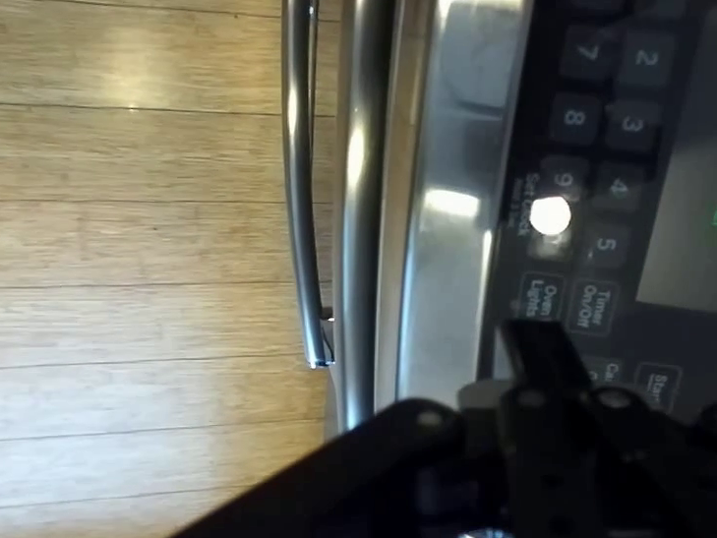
Please estimate how far the point at (403, 10) lies from the point at (554, 1). Report lengths in meters. -> 0.051
The point at (403, 10) and the point at (276, 261): which of them is farther from the lens? -> point at (276, 261)
depth from camera for the point at (106, 78)
Report lengths in meters. -> 1.027
camera distance: the point at (153, 272) less than the point at (694, 298)? Reply YES or NO. -> NO
farther from camera: the point at (125, 359) than the point at (554, 1)? Reply YES or NO. -> YES
Now find how far the point at (694, 298) is from the point at (276, 261). Report lengths in meters. -> 0.984
Give an estimate of the distance between the point at (106, 78) and the point at (125, 359). Report lengths in meters. -> 0.455
